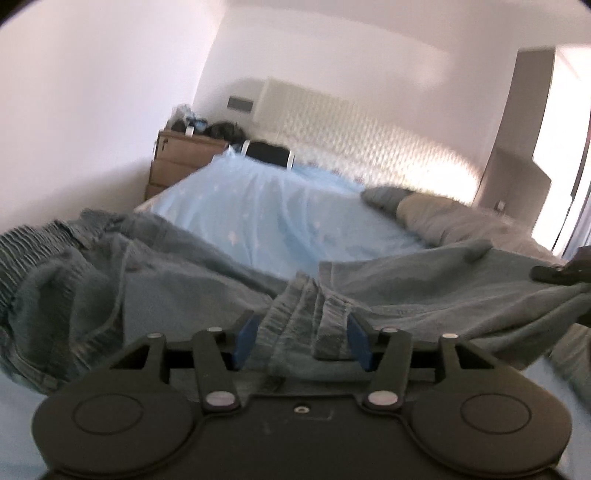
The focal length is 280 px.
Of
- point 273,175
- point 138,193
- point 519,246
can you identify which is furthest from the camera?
point 138,193

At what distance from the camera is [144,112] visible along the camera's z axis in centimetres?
104.0

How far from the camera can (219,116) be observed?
5.356 feet

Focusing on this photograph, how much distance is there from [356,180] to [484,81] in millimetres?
1377

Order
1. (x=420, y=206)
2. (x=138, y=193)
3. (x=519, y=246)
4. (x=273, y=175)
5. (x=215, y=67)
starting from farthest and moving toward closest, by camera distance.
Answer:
(x=215, y=67) > (x=138, y=193) > (x=273, y=175) > (x=420, y=206) > (x=519, y=246)

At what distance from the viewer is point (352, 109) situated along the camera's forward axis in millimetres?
1550

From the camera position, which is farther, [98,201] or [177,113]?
[177,113]

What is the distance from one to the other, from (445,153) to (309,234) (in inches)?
62.53

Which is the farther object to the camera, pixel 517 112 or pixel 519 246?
pixel 517 112

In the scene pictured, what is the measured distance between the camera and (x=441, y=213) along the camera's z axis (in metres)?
0.79

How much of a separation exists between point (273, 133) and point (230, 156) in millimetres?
491

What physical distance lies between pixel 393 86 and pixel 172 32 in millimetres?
1396

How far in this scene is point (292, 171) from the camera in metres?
1.34

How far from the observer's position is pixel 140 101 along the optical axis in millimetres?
965

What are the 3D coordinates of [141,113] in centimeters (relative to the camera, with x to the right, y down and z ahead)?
(-73.6, -63.7, 101.9)

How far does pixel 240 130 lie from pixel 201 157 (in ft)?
1.09

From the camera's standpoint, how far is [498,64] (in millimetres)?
1392

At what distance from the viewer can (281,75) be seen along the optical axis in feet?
5.03

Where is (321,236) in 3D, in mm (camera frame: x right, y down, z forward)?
(47, -33, 609)

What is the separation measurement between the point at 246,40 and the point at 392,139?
116.9 centimetres

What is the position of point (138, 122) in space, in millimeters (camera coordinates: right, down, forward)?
(-746, -593, 1024)

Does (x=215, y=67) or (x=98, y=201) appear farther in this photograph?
(x=215, y=67)

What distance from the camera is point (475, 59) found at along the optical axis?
4.616 ft
